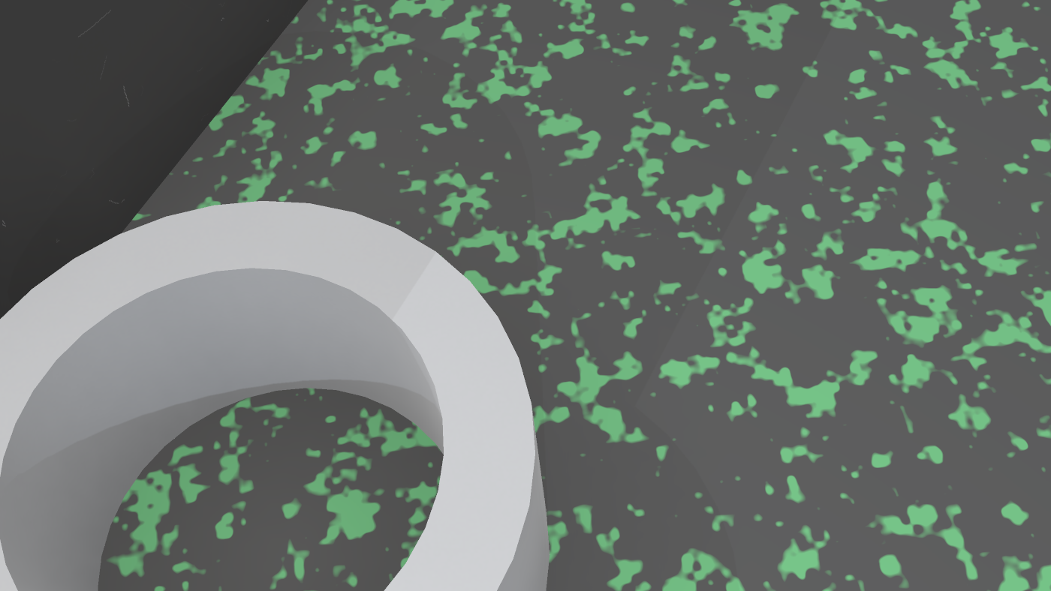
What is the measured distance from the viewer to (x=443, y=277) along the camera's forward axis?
23.0 centimetres

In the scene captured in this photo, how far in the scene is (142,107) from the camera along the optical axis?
0.290m

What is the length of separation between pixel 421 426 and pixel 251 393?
0.039 m

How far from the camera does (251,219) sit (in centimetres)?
24.0

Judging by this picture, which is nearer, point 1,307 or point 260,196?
point 1,307

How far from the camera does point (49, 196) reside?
272 mm

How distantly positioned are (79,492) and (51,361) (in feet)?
0.109

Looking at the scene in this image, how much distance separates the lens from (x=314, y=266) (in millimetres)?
233

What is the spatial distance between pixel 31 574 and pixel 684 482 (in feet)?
0.408

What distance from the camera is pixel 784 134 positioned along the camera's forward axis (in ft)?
0.992

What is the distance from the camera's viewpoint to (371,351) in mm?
250

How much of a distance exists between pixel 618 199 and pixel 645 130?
0.071ft

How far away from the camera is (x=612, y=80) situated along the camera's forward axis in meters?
0.315

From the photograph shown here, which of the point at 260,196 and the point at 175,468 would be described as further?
the point at 260,196

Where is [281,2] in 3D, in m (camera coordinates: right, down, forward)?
(-0.063, -0.076, 0.326)

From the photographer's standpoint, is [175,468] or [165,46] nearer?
[175,468]

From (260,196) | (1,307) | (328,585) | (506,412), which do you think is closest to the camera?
(506,412)

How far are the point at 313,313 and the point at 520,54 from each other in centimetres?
10.8

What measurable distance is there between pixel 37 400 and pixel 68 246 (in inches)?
2.67

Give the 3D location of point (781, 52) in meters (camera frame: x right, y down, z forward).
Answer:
(0.064, -0.061, 0.316)

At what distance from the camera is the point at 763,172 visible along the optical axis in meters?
0.297

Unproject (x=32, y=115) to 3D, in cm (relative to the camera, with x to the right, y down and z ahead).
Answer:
(-10.1, -3.7, 25.8)

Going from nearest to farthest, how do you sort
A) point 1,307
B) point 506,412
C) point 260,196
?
point 506,412 < point 1,307 < point 260,196
